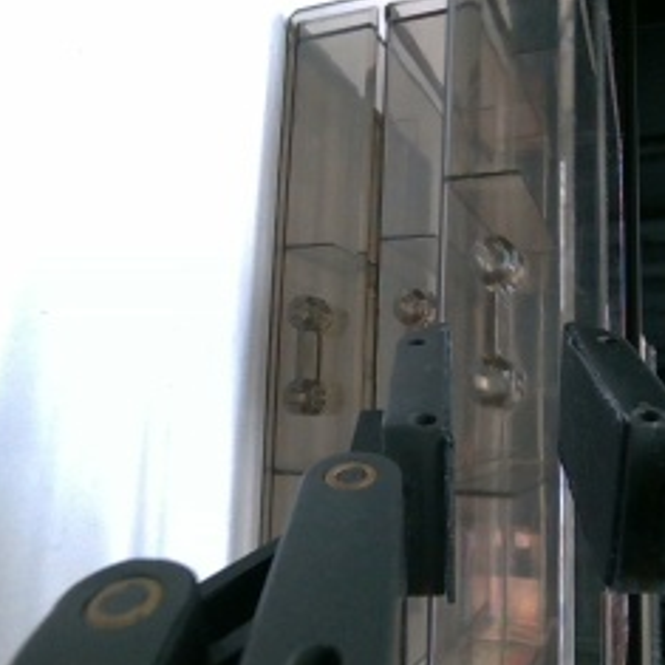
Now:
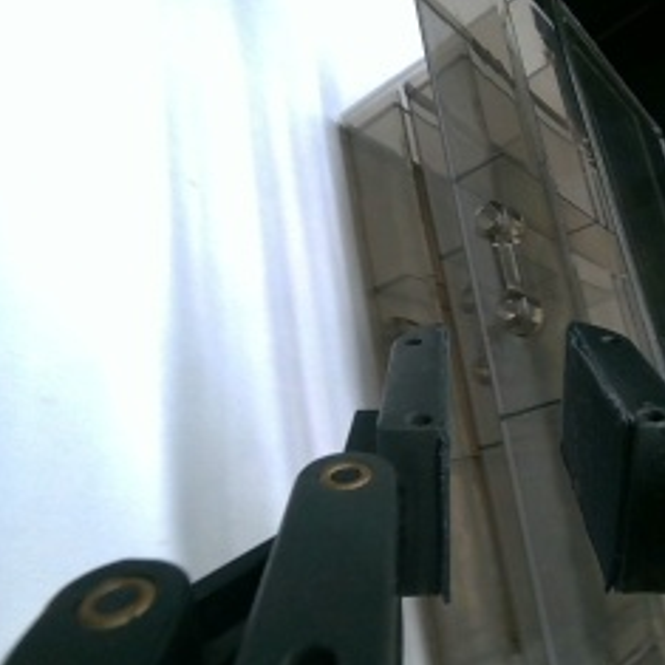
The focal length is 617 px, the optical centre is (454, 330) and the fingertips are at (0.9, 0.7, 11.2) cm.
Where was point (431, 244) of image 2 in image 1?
[372, 216]
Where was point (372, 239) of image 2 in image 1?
[293, 181]
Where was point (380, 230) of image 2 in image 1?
[309, 175]
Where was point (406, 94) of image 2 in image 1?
[386, 19]
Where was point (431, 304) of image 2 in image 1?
[353, 282]
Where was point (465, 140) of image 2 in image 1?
[465, 128]
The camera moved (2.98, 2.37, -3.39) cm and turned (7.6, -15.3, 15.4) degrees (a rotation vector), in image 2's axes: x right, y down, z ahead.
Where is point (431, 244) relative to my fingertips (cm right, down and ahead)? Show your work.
Match in image 1: (372, 216)
Lens distortion: small
Corrected for the turn = (372, 216) rotated by (-7.6, 15.3, -15.4) degrees = (520, 302)
Parallax in x = 520 - 431 = 89 px
Pixels from centre = 520 - 454 = 66 px
Depth = (focal length * move right - pixels from centre * move ahead) / parallax = (617 * 2.98 - 66 * (-3.39)) / 89 = (1838.66 - (-223.74)) / 89 = 2062.4 / 89 = 23.2 cm
Right of the camera = (x - centre x) * depth / focal length = (431 - 454) * 23.2 / 617 = -0.9 cm
Down from the camera = (y - centre y) * depth / focal length = (244 - 330) * 23.2 / 617 = -3.2 cm
From the fingertips = (right, down, depth) - fingertips = (-0.9, -3.2, 23.2) - (0.9, 0.7, 11.2) = (-1.8, -3.9, 12.0) cm
Between the fingers? no
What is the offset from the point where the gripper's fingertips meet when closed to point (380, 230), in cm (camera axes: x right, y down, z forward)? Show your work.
Match in image 1: (309, 175)
Lens distortion: small
Corrected for the turn = (309, 175) rotated by (-7.6, 15.3, -15.4) degrees = (453, 283)
Parallax in x = 453 - 380 = 73 px
Pixels from centre = 453 - 454 = -1 px
Depth = (focal length * move right - pixels from centre * move ahead) / parallax = (617 * 2.98 - (-1) * (-3.39)) / 73 = (1838.66 - 3.39) / 73 = 1835.27 / 73 = 25.1 cm
Right of the camera = (x - centre x) * depth / focal length = (380 - 454) * 25.1 / 617 = -3.0 cm
Down from the camera = (y - centre y) * depth / focal length = (230 - 330) * 25.1 / 617 = -4.1 cm
From the fingertips = (right, down, depth) - fingertips = (-3.0, -4.1, 25.1) - (0.9, 0.7, 11.2) = (-3.9, -4.8, 13.9) cm
Between the fingers? no
